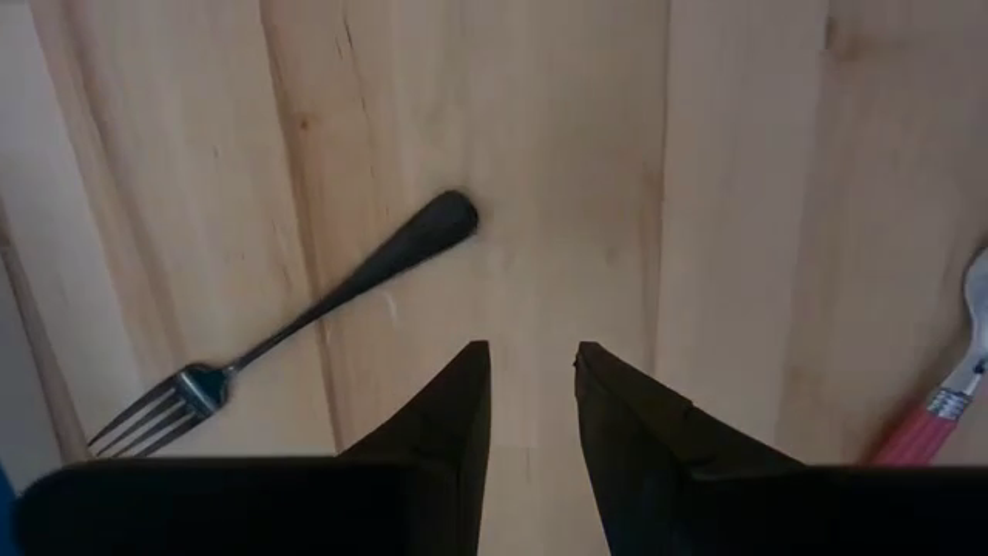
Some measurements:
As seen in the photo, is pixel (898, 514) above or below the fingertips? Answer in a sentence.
In the photo, pixel (898, 514) is below the fingertips.
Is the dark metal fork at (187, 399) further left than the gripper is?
Yes
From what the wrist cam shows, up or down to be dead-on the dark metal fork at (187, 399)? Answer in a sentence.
Head down to aim at the dark metal fork at (187, 399).
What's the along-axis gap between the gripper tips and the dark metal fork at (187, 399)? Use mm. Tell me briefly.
99 mm in the pointing direction.
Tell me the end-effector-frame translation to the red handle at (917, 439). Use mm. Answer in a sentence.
Using the gripper's own axes, the move from the fingertips to the red handle at (917, 439) is 149 mm to the right, 64 mm down and 59 mm forward.
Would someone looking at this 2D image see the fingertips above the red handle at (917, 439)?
Yes.
